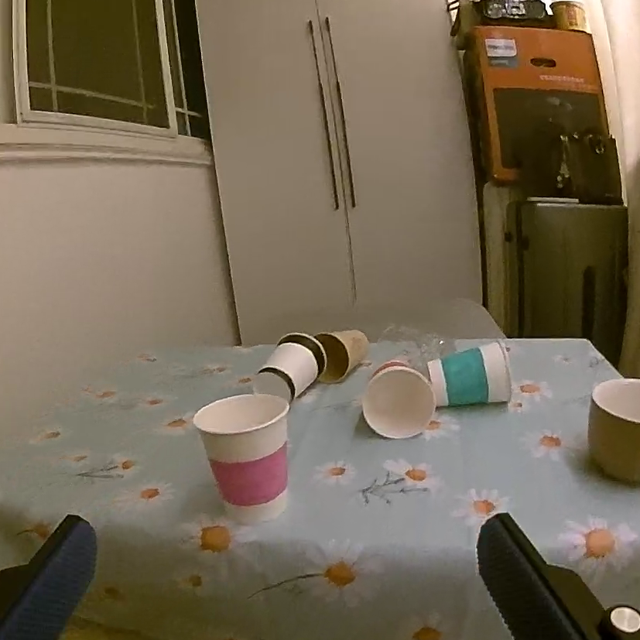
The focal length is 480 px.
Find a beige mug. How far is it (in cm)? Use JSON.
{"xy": [635, 436], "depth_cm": 31.1}
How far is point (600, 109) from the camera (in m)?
1.056
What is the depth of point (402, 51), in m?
1.411
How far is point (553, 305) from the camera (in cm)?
117.9
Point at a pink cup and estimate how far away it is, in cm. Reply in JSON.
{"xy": [244, 485], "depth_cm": 36.7}
